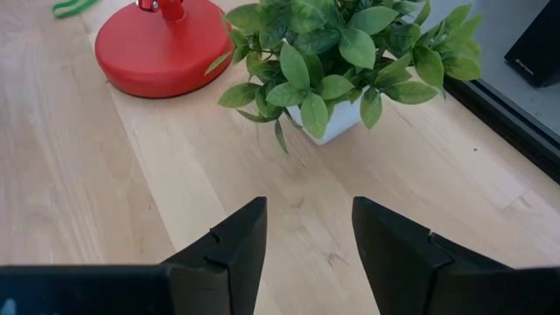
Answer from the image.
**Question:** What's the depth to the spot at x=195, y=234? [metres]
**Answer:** Looks like 0.219 metres.

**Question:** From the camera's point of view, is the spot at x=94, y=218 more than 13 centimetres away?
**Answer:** Yes.

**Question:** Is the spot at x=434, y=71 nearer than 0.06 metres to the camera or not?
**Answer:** No.

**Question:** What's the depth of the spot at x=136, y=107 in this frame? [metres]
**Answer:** About 0.281 metres.

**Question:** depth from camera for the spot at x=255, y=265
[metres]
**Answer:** Close to 0.084 metres.

